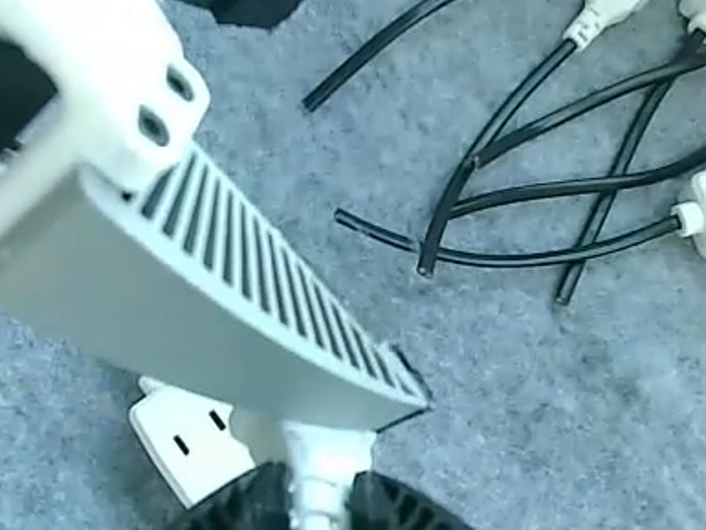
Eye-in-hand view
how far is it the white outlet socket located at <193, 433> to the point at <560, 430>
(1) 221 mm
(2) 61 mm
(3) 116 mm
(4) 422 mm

3

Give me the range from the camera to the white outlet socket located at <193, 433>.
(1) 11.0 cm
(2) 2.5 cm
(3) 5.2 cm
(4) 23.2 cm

4

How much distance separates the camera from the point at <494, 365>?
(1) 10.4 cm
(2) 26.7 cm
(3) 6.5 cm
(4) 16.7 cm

2

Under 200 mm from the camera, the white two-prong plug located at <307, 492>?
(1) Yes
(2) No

1

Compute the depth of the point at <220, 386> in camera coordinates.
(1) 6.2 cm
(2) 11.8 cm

2

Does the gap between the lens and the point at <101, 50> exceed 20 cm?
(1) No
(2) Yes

1

